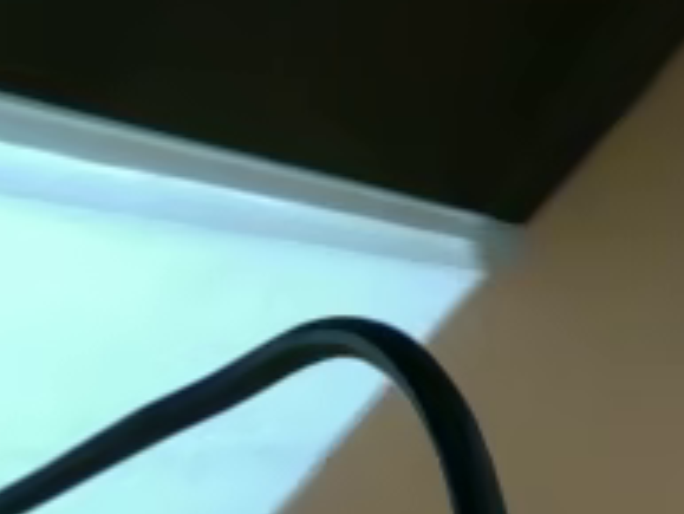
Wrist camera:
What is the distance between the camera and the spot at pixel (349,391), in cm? 101.0 cm, roughly.
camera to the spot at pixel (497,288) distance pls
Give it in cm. Depth: 98.3 cm.
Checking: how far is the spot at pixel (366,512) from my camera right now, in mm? Depth: 1045 mm.
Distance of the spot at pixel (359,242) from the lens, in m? Somewhere near 0.831 m.
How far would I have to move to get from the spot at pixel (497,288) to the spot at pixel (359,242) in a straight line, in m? It comes to 0.197 m.
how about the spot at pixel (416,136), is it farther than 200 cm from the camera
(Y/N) N
